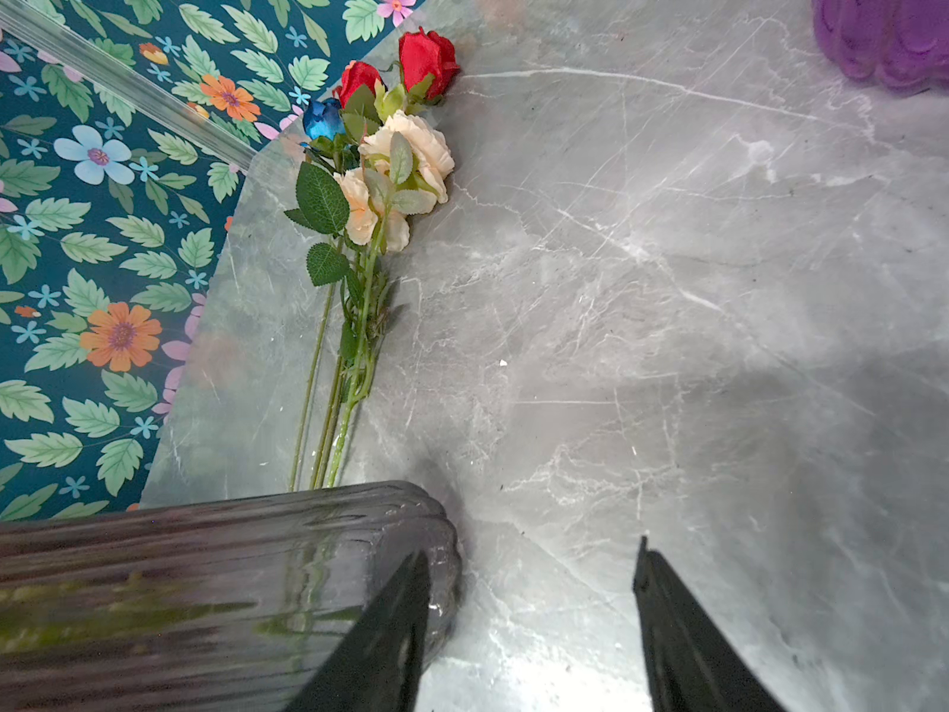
### Would you say the purple vase seen at (x=912, y=43) is less than 0.4 metres from the gripper's fingertips?
yes

